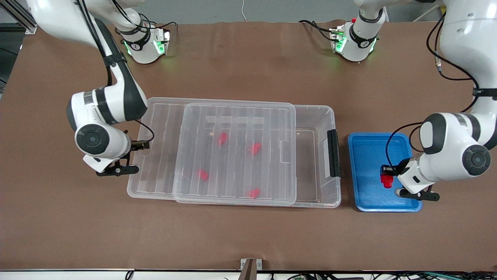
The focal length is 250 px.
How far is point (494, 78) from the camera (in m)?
0.616
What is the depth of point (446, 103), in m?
1.194
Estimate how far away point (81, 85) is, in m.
1.267
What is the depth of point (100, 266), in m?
0.975
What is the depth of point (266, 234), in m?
1.008
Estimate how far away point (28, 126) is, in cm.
118.6
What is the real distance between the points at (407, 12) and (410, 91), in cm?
180.9
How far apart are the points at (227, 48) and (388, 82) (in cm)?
83.0
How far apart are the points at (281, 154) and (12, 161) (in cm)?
120.1
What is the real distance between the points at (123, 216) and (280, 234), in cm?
65.5
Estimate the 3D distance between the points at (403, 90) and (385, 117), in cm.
18.4
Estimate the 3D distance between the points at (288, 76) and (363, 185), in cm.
62.4
